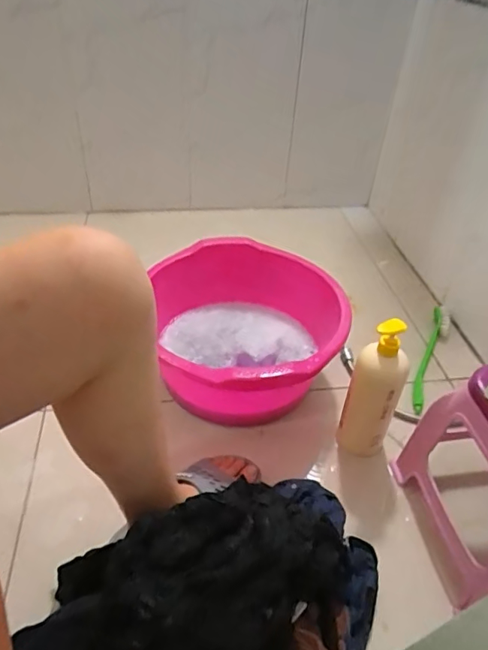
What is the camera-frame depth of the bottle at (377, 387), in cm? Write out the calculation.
Edge pixels: (398, 318), (353, 454)
Physical size across the view ≈ 23.6 cm
Size in the image = sqrt((398 - 353)^2 + (454 - 318)^2) = 143 px
Focal length ≈ 490 px
Depth = focal length * physical size / size in the image = 490 * 23.6 / 143 = 80.9 cm
